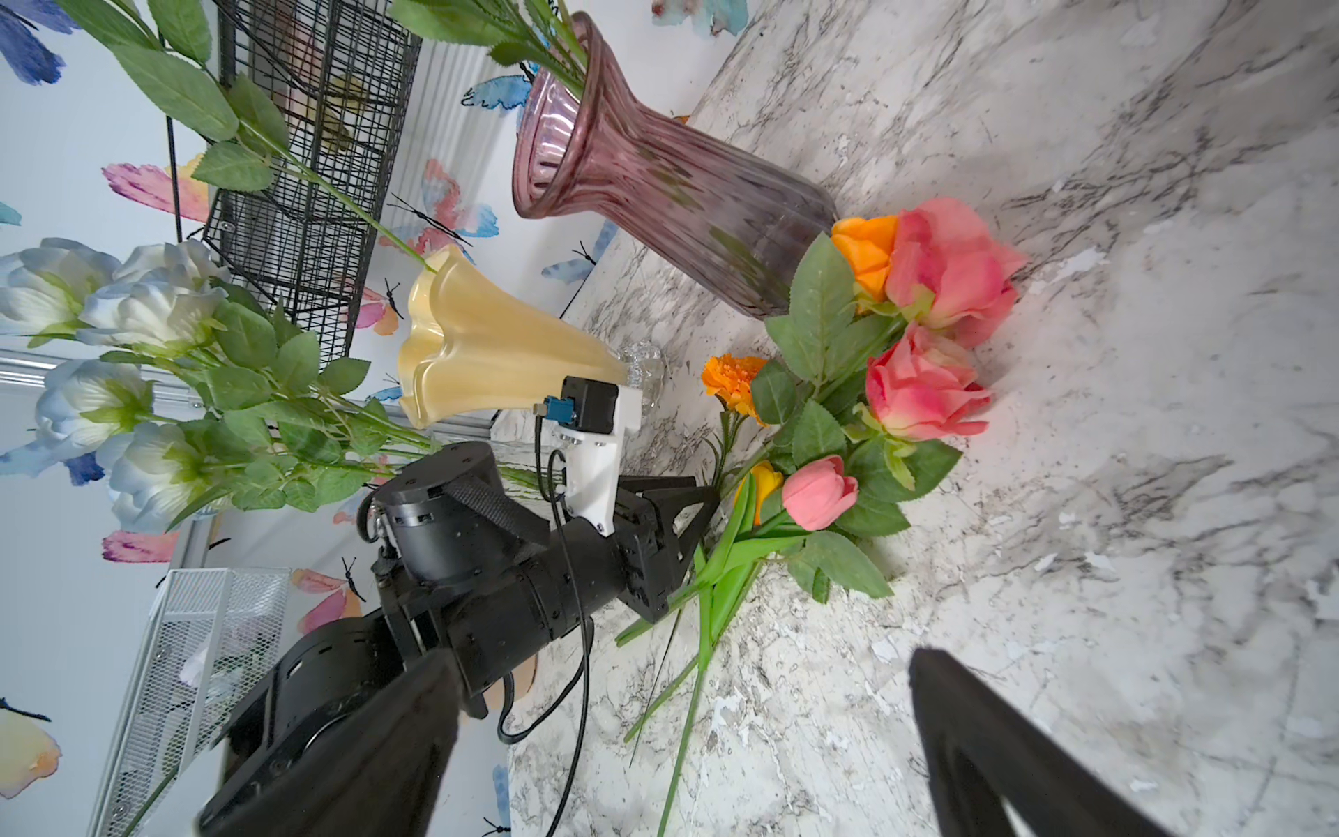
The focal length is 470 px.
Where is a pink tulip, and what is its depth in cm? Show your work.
Position in the image: (820, 489)
Opposite edges: (790, 515), (843, 475)
Span in the image = √((843 − 790)² + (515 − 475)²) = 66 px
Physical span ≈ 3.8 cm
Distance from the camera = focal length × physical span / span in the image = 470 × 3.8 / 66 = 27.1 cm
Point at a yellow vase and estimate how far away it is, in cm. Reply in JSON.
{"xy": [485, 353], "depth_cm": 36.7}
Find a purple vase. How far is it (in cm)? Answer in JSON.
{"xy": [732, 219], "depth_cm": 29.9}
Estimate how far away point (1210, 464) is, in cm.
19.5
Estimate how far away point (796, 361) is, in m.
0.32
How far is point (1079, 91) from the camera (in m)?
0.25
